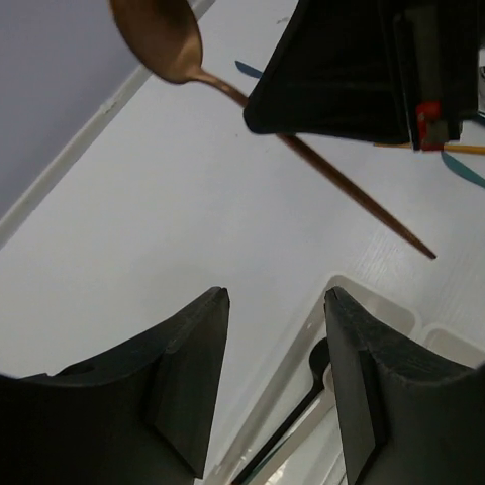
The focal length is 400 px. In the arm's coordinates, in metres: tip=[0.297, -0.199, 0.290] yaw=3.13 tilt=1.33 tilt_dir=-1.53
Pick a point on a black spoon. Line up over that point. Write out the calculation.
Black spoon: at (318, 359)
Spot straight below the gripper: (333, 377)
Error right in the picture: about -0.010 m
Error up in the picture: about 0.012 m
Picture right, in the arm's axes = (cos(yaw), sin(yaw)) = (cos(3.13), sin(3.13)) = (-1.000, 0.012)
Picture up, in the arm's axes = (-sin(yaw), cos(yaw)) = (-0.012, -1.000)
Move = error right * picture right + error up * picture up = -0.010 * (-1.000, 0.012) + 0.012 * (-0.012, -1.000) = (0.010, -0.012) m
Target = tip + move = (0.297, -0.199) + (0.010, -0.012) = (0.307, -0.211) m
Distance to move = sqrt(0.010^2 + (-0.012)^2) = 0.016 m
Lined up before moving (within 0.02 m)? 0.016 < 0.02, so yes
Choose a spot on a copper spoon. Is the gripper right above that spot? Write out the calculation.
Copper spoon: at (159, 29)
Spot straight below the gripper: (333, 377)
Error right in the picture: about -0.038 m
Error up in the picture: about 0.096 m
Picture right, in the arm's axes = (cos(yaw), sin(yaw)) = (cos(3.13), sin(3.13)) = (-1.000, 0.012)
Picture up, in the arm's axes = (-sin(yaw), cos(yaw)) = (-0.012, -1.000)
Move = error right * picture right + error up * picture up = -0.038 * (-1.000, 0.012) + 0.096 * (-0.012, -1.000) = (0.037, -0.096) m
Target = tip + move = (0.297, -0.199) + (0.037, -0.096) = (0.334, -0.295) m
Distance to move = sqrt(0.037^2 + (-0.096)^2) = 0.103 m
Lined up (within 0.02 m)? 0.103 >= 0.02, so no
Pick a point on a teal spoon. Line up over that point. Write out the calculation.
Teal spoon: at (453, 164)
Spot straight below the gripper: (333, 377)
Error right in the picture: about 0.152 m
Error up in the picture: about 0.235 m
Picture right, in the arm's axes = (cos(yaw), sin(yaw)) = (cos(3.13), sin(3.13)) = (-1.000, 0.012)
Picture up, in the arm's axes = (-sin(yaw), cos(yaw)) = (-0.012, -1.000)
Move = error right * picture right + error up * picture up = 0.152 * (-1.000, 0.012) + 0.235 * (-0.012, -1.000) = (-0.155, -0.233) m
Target = tip + move = (0.297, -0.199) + (-0.155, -0.233) = (0.142, -0.432) m
Distance to move = sqrt((-0.155)^2 + (-0.233)^2) = 0.280 m
Lined up before moving (within 0.02 m)? 0.280 >= 0.02, so no
